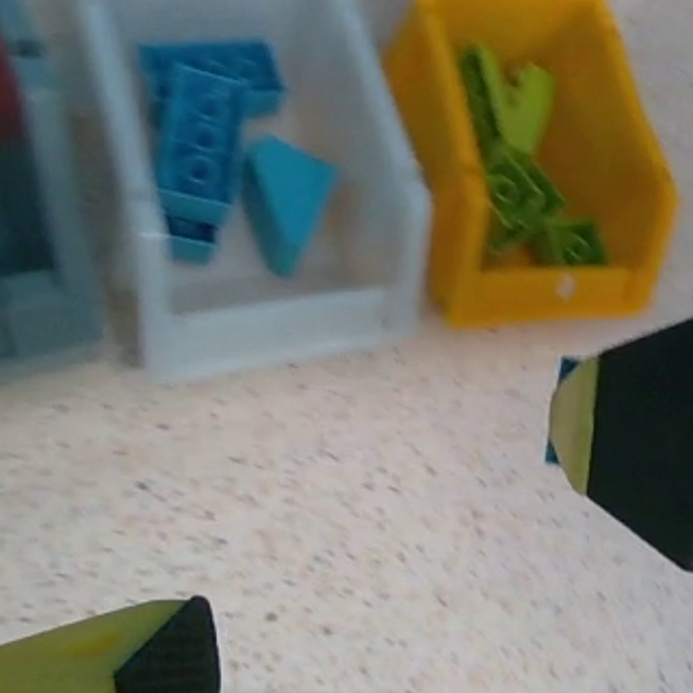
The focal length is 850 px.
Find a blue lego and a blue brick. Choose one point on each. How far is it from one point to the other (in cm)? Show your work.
Blue lego: at (289, 185), depth ≈ 38.2 cm
Blue brick: at (198, 163), depth ≈ 35.1 cm
Offset in the image plane ≈ 3.2 cm
Depth offset = 38.2 - 35.1 = 3.1 cm
Distance = √(offset in the image plane² + depth offset²) = √(3.2² + 3.1²) = 4.5 cm
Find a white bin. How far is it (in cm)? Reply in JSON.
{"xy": [213, 317], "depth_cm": 33.2}
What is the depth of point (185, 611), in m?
0.08
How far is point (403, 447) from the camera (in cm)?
39.5
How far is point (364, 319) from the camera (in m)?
0.37
